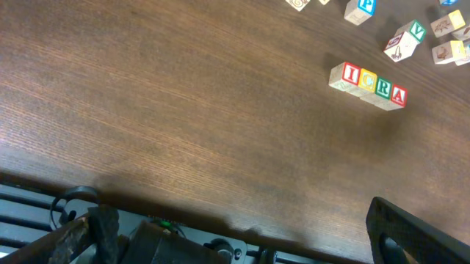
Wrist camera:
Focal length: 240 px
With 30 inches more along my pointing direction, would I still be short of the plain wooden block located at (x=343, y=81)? no
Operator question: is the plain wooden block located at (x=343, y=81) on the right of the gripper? yes
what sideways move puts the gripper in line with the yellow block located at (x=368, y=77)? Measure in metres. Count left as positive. -0.199
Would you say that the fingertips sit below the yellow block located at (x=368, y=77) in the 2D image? yes
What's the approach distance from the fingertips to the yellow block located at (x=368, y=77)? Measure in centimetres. 28.4
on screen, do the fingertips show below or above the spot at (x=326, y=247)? above
